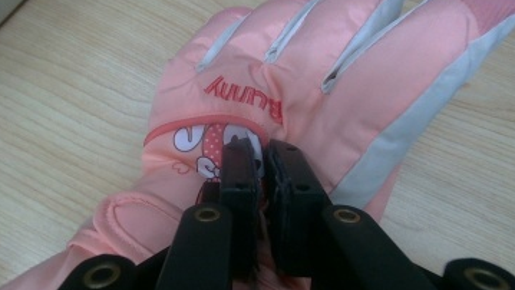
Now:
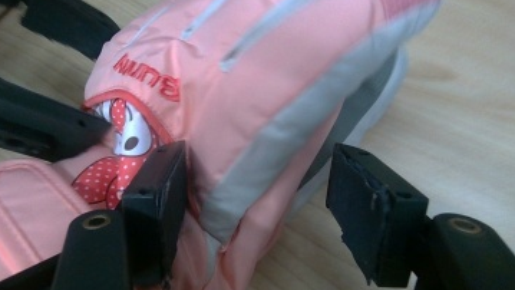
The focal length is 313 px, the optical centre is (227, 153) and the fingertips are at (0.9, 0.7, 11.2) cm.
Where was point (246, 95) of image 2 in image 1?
[353, 112]
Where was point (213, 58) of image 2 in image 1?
[312, 79]
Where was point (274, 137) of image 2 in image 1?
[386, 147]
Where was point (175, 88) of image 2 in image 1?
[277, 110]
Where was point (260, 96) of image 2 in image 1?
[368, 112]
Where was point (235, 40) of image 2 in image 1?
[333, 63]
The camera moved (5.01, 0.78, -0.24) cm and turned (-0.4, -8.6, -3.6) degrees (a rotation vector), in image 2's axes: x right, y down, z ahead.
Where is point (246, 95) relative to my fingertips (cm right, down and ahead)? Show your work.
In image 1: (353, 112)
Lens distortion: small
With the camera's turn undone = (353, 112) rotated by (0.4, 8.6, 3.6) degrees = (414, 117)
Parallax in x = 414 - 246 = 168 px
Pixels from centre = 414 - 227 = 187 px
Depth = (focal length * move right - pixels from centre * move ahead) / parallax = (313 * 5.01 - 187 * (-0.24)) / 168 = (1568.13 - (-44.88)) / 168 = 1613.01 / 168 = 9.6 cm
Right of the camera = (x - centre x) * depth / focal length = (246 - 227) * 9.6 / 313 = 0.6 cm
Down from the camera = (y - centre y) * depth / focal length = (95 - 153) * 9.6 / 313 = -1.8 cm
Offset = (right, down, depth) - fingertips = (0.6, -1.8, 9.6) - (0.9, 0.7, 11.2) = (-0.3, -2.5, -1.6) cm
Between the fingers? no
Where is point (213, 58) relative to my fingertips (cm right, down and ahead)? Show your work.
In image 1: (312, 79)
Lens distortion: small
With the camera's turn undone = (312, 79) rotated by (0.4, 8.6, 3.6) degrees = (370, 80)
Parallax in x = 370 - 213 = 157 px
Pixels from centre = 370 - 227 = 143 px
Depth = (focal length * move right - pixels from centre * move ahead) / parallax = (313 * 5.01 - 143 * (-0.24)) / 157 = (1568.13 - (-34.32)) / 157 = 1602.45 / 157 = 10.2 cm
Right of the camera = (x - centre x) * depth / focal length = (213 - 227) * 10.2 / 313 = -0.5 cm
Down from the camera = (y - centre y) * depth / focal length = (58 - 153) * 10.2 / 313 = -3.1 cm
Offset = (right, down, depth) - fingertips = (-0.5, -3.1, 10.2) - (0.9, 0.7, 11.2) = (-1.4, -3.8, -1.0) cm
Between the fingers? no
